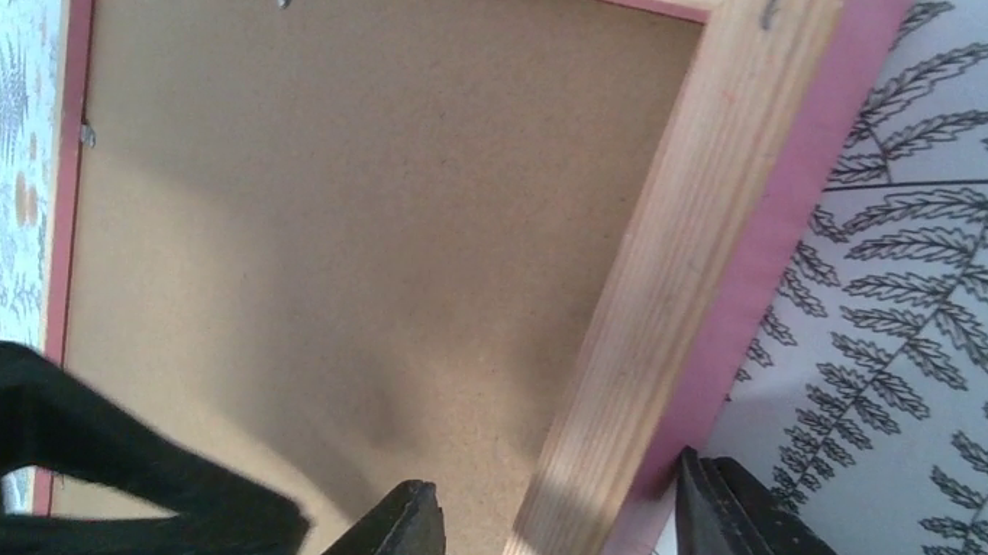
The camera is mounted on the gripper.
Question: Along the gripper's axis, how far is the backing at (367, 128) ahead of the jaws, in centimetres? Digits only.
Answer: 7.2

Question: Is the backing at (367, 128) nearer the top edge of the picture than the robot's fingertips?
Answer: yes

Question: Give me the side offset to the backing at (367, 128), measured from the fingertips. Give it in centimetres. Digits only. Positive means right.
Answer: -4.6

